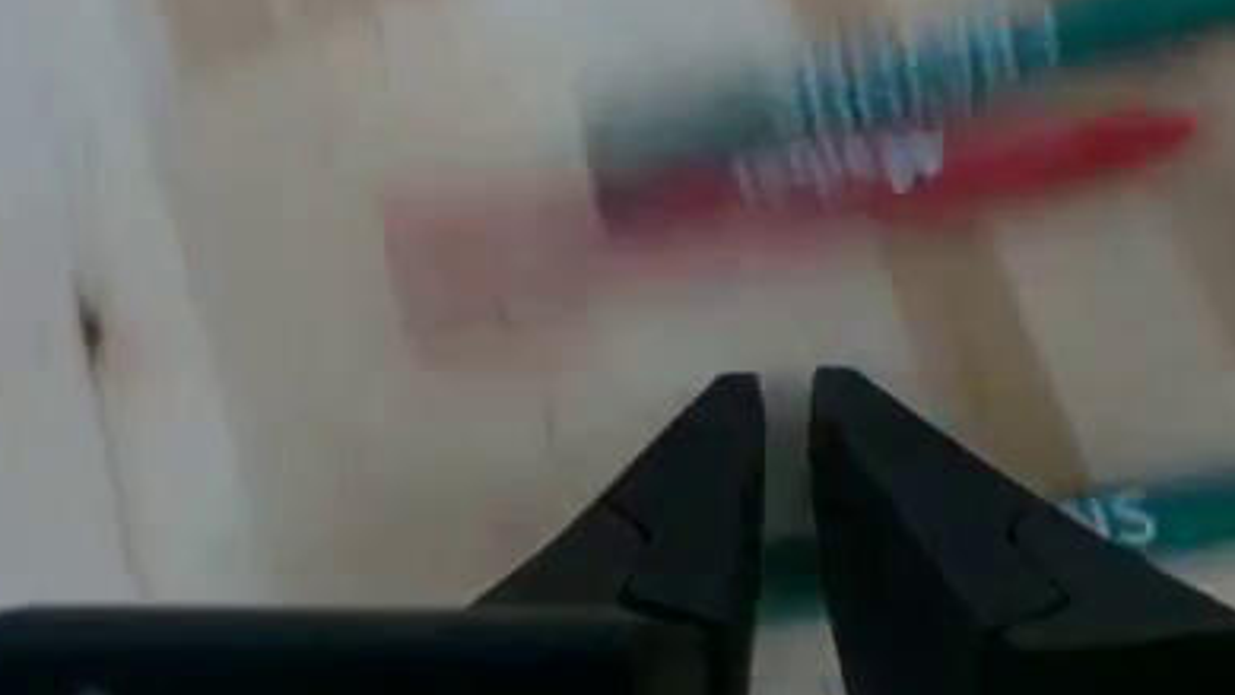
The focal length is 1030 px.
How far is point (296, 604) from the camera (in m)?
0.114
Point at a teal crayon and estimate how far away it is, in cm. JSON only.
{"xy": [890, 77], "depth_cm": 11.8}
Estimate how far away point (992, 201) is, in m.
0.115
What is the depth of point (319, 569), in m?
0.114
